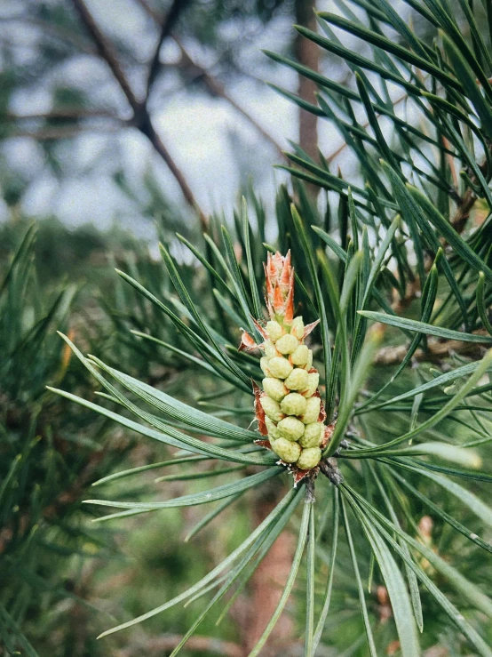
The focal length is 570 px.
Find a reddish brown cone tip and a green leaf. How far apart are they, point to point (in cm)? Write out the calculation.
Reddish brown cone tip: pixel (280, 286), depth: about 12.1 cm
Green leaf: pixel (169, 436), depth: about 12.1 cm
Gap in the image plane: about 4.0 cm
Depth gap = 12.1 - 12.1 = 0.0 cm
Distance = sqrt(gap in the image plane^2 + depth gap^2) = sqrt(4.0^2 + 0.0^2) = 4.0 cm
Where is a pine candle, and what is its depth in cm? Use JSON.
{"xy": [288, 376], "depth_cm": 11.6}
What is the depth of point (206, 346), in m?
0.127
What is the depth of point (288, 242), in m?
0.166
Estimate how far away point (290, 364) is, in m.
0.117
